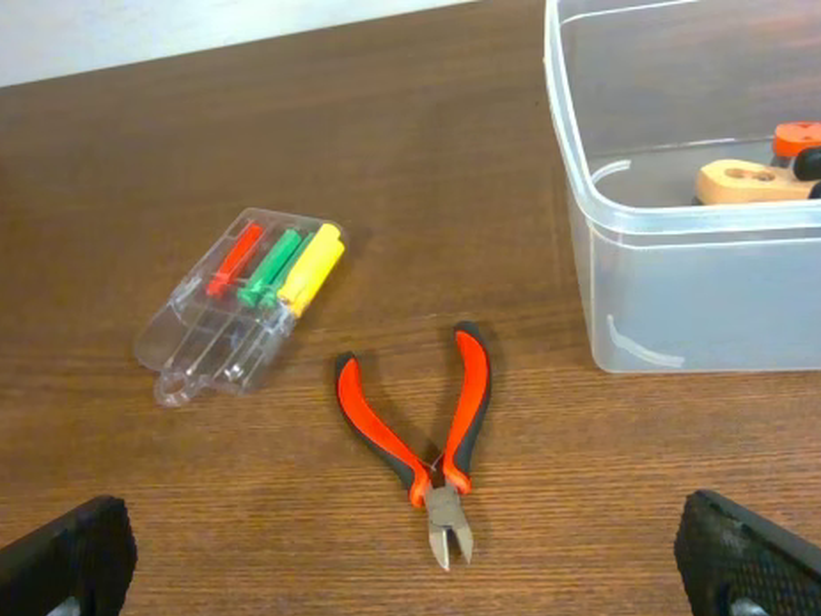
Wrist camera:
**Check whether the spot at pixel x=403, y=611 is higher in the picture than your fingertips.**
No.

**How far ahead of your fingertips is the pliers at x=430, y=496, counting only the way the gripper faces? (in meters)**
About 0.098 meters.

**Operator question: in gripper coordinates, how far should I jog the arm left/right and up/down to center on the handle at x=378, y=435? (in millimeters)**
To center the handle at x=378, y=435 on the tool axis, the gripper moves 12 millimeters to the left and 76 millimeters down.

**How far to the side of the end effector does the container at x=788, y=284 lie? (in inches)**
Should be 5.0 inches to the right.

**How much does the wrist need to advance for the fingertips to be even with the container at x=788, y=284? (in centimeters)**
Around 10.8 centimeters to go.

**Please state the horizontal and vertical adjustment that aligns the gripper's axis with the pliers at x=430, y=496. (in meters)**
Aligning the claw with the pliers at x=430, y=496 in the gripper's own frame takes 0.009 meters to the right and 0.085 meters down.

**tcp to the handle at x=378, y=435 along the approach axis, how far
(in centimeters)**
12.3 centimeters more.

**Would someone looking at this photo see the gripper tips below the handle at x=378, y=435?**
Yes.

